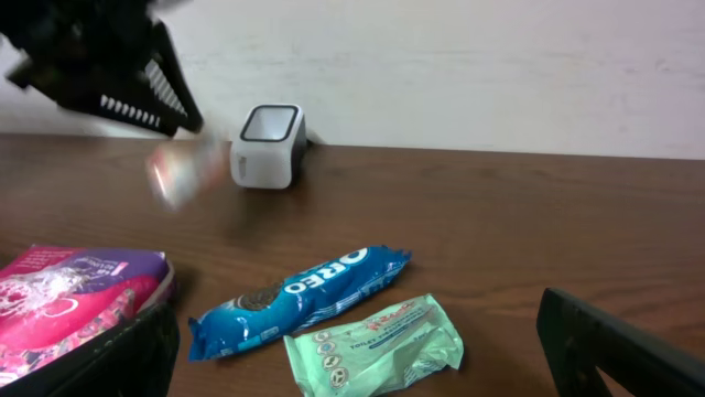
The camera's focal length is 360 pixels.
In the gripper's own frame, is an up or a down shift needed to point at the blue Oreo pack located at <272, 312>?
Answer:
Down
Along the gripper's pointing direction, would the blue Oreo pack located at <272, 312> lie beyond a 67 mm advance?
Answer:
Yes
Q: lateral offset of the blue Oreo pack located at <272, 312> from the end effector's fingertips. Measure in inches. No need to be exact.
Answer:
2 in left
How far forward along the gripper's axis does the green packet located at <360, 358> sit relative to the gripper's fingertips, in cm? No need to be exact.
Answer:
Approximately 10 cm
